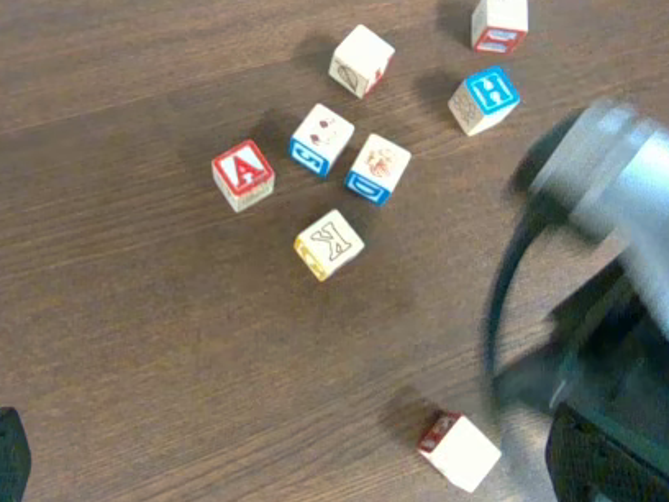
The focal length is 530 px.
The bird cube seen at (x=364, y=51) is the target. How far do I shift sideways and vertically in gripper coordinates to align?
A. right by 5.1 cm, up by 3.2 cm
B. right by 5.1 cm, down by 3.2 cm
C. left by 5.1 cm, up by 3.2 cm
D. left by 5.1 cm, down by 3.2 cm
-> A
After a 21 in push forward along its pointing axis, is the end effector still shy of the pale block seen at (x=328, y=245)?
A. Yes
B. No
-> B
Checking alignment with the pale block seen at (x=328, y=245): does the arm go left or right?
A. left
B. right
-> B
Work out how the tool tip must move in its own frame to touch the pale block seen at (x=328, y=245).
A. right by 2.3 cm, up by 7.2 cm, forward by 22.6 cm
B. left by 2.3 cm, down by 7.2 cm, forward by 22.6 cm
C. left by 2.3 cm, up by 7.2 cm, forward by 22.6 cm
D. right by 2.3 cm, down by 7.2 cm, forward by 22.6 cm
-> D
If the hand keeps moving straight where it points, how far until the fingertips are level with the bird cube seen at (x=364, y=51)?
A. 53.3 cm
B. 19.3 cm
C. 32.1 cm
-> C
